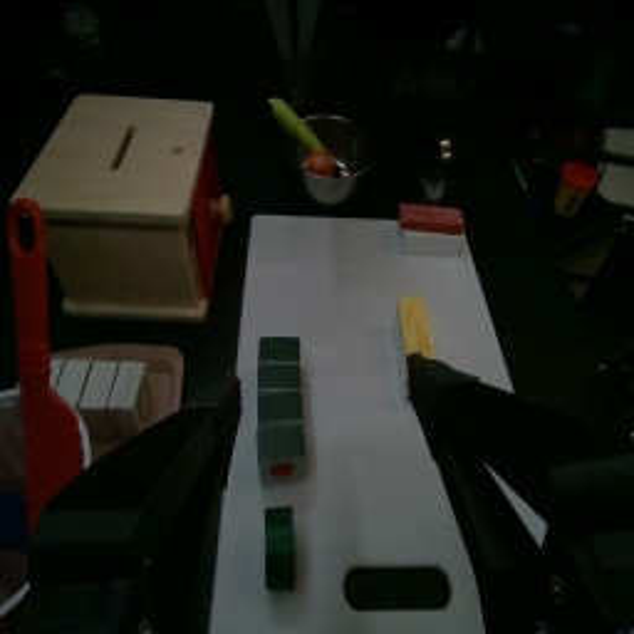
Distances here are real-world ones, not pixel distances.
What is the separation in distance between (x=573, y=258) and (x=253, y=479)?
30.37 inches

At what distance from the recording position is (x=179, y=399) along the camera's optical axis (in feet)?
1.145

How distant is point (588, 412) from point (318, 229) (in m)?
0.314

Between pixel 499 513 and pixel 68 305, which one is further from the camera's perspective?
pixel 68 305

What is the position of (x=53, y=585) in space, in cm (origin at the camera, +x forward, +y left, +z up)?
(7.0, 4.7, -3.6)

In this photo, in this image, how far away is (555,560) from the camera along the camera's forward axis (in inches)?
2.88

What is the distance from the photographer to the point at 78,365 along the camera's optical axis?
329 millimetres

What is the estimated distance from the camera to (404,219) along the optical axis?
44.6 centimetres

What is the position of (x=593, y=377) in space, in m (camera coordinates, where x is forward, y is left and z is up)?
(0.377, -0.279, -0.043)

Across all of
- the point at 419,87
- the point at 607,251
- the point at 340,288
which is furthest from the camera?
the point at 607,251

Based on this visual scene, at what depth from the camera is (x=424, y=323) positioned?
371mm

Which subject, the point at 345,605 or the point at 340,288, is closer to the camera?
the point at 345,605

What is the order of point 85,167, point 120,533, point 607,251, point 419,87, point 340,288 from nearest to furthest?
point 120,533 → point 85,167 → point 340,288 → point 419,87 → point 607,251

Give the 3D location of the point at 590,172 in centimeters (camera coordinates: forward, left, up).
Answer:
(71.6, -52.6, 20.8)

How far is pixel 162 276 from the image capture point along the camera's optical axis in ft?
1.219

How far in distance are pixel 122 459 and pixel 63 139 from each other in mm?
379

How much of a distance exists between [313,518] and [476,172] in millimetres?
438

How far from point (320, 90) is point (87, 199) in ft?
1.401

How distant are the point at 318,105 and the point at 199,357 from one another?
398 mm

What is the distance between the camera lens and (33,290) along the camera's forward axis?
219 millimetres

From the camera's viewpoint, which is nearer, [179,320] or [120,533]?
[120,533]

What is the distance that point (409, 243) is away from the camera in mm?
453

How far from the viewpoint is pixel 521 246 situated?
47.1cm
